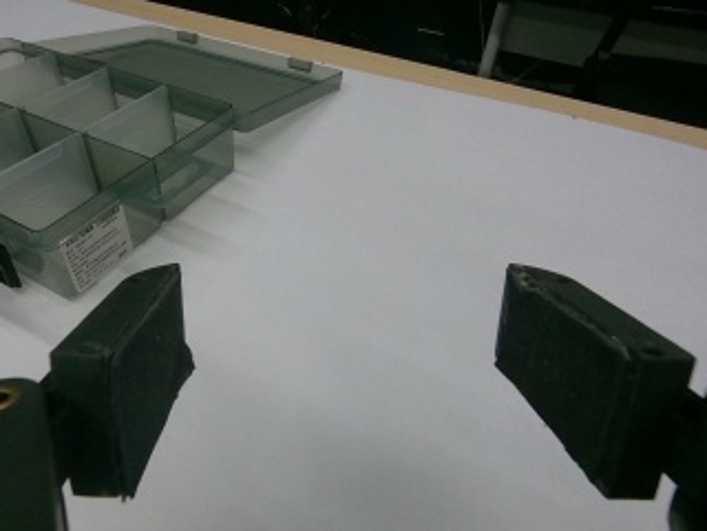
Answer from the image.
[request] For reaching the white label located at [93, 248], does the lid located at [266, 82] go up or down in the picture?
[reply] down
[request] Someone wants to drag the lid located at [266, 82] to the box located at [80, 147]. Do they drag it right or left in the picture?
[reply] left
[request] To get to the box located at [80, 147], does the white label located at [93, 248] need to travel up or down in the frame?
[reply] up
[request] Is a gripper opening of 1.8 cm wide enough to fit around the white label located at [93, 248]?
[reply] Nope.
[request] Is the white label located at [93, 248] positioned on the right or on the left of the lid located at [266, 82], as seen in the image?
[reply] left
[request] Seen from the camera, does the white label located at [93, 248] have to move closer or farther to get over to the lid located at [266, 82]?
[reply] farther
